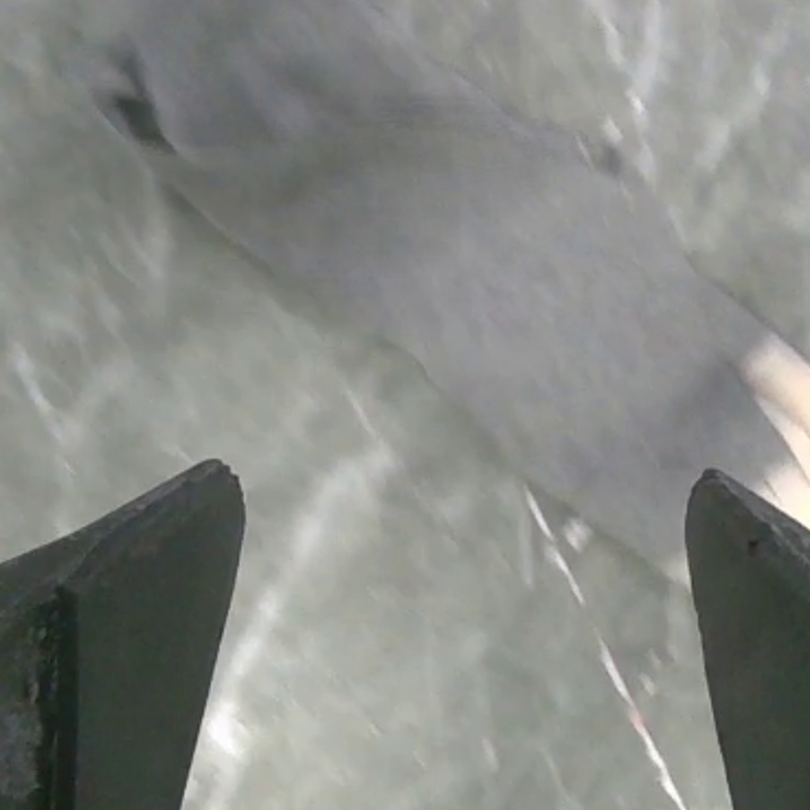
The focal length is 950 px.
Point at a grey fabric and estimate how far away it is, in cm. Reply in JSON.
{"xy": [433, 211], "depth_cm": 28.6}
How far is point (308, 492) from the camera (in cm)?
27.6
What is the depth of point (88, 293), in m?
0.252
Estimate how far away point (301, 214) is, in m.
0.272
